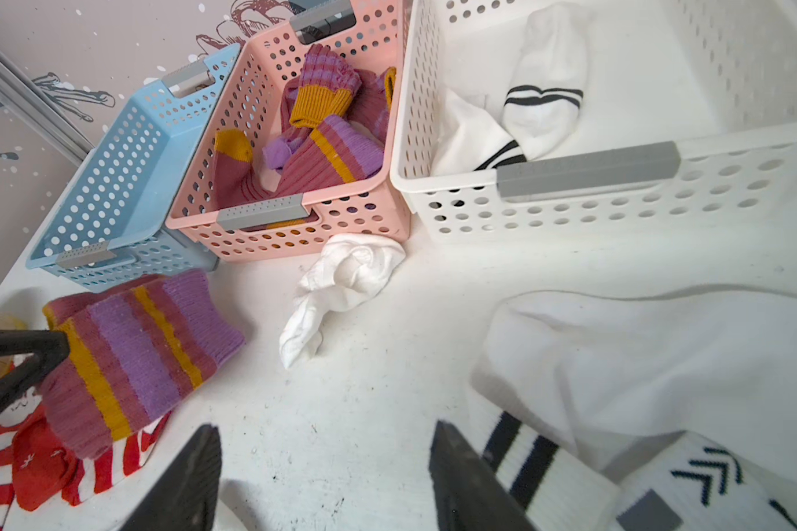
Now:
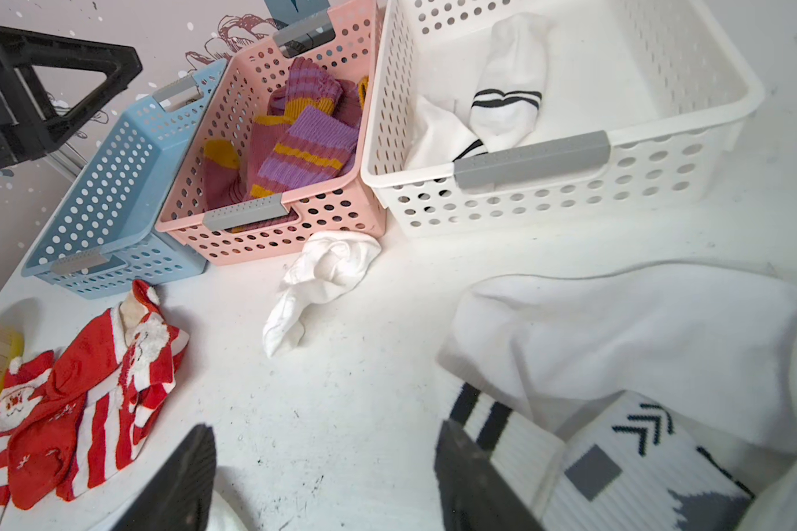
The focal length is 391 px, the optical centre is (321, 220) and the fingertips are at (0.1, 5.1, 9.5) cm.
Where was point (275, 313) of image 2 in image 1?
[293, 321]
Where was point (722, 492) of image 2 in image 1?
out of view
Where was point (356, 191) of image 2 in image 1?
[383, 195]
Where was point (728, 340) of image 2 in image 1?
out of view
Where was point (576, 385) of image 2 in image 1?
[627, 419]
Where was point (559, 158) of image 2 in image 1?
[617, 170]
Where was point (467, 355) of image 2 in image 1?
[504, 378]
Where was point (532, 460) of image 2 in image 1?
[582, 504]
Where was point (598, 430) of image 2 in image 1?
[654, 474]
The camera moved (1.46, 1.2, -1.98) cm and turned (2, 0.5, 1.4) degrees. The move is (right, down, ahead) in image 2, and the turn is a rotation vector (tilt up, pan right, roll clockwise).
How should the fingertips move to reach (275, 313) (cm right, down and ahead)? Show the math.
In image 1: (293, 321)
Lens distortion: small
With the camera's turn undone = (293, 321) rotated by (-2, -0.5, -1.4) degrees = (292, 336)
Disparity in y = 336 - 313 = 23 px
Pixels from centre = 336 - 220 = 116 px
Depth = (focal length * move down - pixels from centre * move ahead) / disparity = (391 * 1.2 - 116 * (-1.98)) / 23 = (469.2 - (-229.68)) / 23 = 698.88 / 23 = 30.4 cm
Right of the camera: about -3.6 cm
Down from the camera: about 6.7 cm
Offset = (right, down, depth) - fingertips = (-3.6, 6.7, 30.4) - (0.1, 5.1, 9.5) = (-3.7, 1.6, 20.9) cm
Between the fingers? no
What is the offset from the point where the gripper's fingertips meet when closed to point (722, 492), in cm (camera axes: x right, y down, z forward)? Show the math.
In image 1: out of view, so can't triangulate
Estimated depth: about 16.7 cm
Right of the camera: about 17.2 cm
Down from the camera: about 10.9 cm
Offset = (right, down, depth) - fingertips = (17.2, 10.9, 16.7) - (0.1, 5.1, 9.5) = (17.1, 5.8, 7.2) cm
Between the fingers? no
